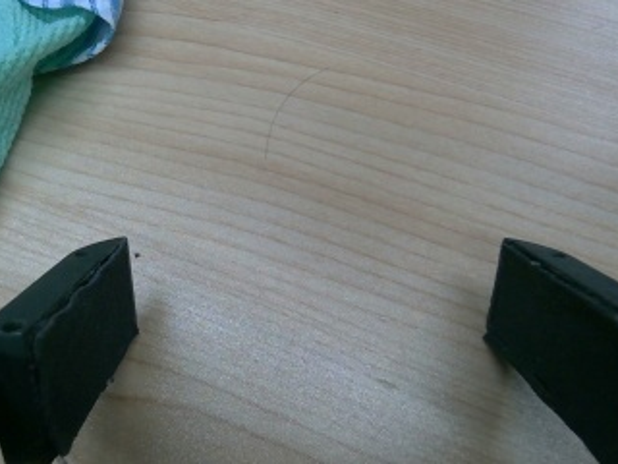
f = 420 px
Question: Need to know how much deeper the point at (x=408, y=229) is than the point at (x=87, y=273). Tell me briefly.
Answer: About 0.045 meters further away.

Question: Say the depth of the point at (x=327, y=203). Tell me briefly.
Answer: 0.116 meters.

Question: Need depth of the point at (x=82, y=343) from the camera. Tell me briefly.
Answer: It's 0.064 meters away.

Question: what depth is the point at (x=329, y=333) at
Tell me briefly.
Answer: Approximately 0.099 meters.

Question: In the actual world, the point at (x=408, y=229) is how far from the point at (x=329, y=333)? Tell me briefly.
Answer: Best guess: 0.036 meters.

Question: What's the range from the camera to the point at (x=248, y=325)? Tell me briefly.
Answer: Somewhere near 0.098 meters.

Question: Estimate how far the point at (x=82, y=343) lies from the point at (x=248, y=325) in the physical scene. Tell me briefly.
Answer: I'd say 0.040 meters.

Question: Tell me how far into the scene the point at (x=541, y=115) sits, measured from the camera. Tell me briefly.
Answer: Roughly 0.137 meters.

